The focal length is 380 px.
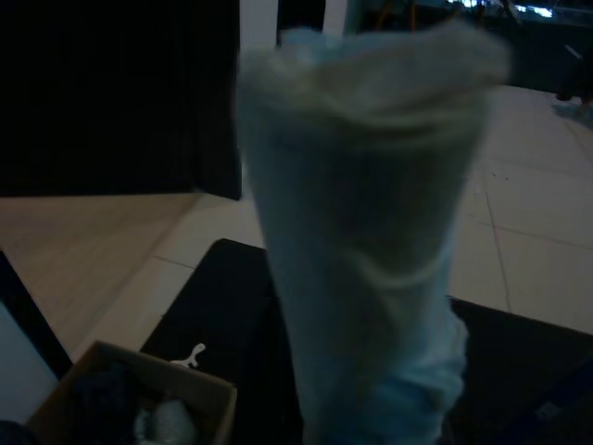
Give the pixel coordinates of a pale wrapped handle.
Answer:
(366, 241)

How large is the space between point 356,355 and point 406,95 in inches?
2.48

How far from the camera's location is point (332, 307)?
66mm

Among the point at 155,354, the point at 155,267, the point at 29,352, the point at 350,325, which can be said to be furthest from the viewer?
the point at 155,267

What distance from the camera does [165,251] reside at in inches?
47.75

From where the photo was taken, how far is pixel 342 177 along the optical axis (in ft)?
0.39

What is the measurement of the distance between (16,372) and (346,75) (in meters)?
0.78

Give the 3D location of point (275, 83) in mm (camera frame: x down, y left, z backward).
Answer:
(-33, 5, -91)

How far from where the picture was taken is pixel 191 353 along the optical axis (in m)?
0.95

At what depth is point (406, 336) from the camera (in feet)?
0.22

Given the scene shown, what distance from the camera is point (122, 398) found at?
0.77 metres

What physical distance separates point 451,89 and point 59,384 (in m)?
0.86

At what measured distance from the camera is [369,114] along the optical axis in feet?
0.29

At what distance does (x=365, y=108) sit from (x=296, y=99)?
0.68 inches

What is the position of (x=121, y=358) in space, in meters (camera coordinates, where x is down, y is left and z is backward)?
(0.282, 0.363, -0.777)

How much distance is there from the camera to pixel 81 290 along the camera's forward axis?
106.9 centimetres

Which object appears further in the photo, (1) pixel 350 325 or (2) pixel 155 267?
(2) pixel 155 267

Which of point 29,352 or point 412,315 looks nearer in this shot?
point 412,315
